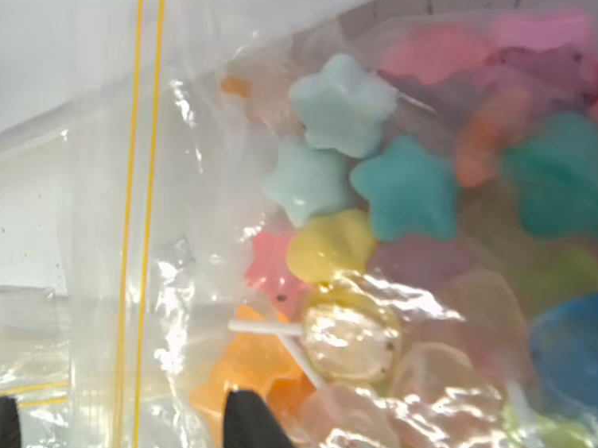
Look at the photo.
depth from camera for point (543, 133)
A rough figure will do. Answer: 132 millimeters
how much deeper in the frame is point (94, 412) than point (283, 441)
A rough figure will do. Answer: 105 millimeters
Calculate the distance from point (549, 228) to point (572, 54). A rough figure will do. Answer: 33 millimeters
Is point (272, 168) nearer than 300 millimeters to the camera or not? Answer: yes
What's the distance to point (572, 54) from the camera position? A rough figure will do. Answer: 130 millimeters
